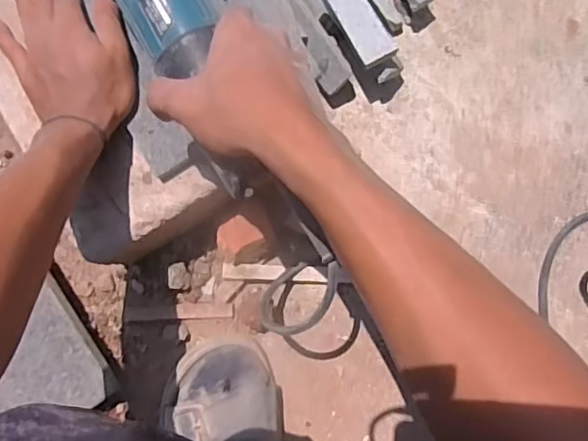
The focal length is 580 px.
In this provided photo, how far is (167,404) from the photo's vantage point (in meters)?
0.530

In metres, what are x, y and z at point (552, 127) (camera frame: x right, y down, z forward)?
(0.232, -0.083, 0.527)

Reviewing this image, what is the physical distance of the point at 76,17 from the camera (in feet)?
1.470

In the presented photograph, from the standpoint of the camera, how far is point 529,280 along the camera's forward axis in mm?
523

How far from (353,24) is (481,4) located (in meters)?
0.134

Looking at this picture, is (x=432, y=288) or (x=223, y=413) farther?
(x=223, y=413)

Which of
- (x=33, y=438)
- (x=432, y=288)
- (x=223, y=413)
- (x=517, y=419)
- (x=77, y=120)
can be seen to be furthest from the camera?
(x=223, y=413)

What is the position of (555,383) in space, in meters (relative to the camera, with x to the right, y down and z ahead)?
(0.109, 0.068, 0.243)

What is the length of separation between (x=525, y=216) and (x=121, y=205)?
1.157ft

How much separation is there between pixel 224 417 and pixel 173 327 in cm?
10.5

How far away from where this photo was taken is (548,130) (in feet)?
1.730

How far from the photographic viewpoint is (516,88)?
53.5cm

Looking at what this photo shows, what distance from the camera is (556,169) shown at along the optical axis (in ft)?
1.720

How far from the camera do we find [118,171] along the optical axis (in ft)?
1.551

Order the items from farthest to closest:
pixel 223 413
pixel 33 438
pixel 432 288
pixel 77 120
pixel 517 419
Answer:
pixel 223 413 → pixel 77 120 → pixel 432 288 → pixel 517 419 → pixel 33 438

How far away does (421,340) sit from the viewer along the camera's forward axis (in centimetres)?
27.0

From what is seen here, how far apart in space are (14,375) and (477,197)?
1.519 ft

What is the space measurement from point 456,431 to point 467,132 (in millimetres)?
337

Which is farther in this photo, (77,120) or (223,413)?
(223,413)

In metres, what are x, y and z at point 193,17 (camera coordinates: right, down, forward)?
(-0.065, -0.131, 0.376)

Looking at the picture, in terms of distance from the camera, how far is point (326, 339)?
54.6 cm

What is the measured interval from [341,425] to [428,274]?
31.4cm
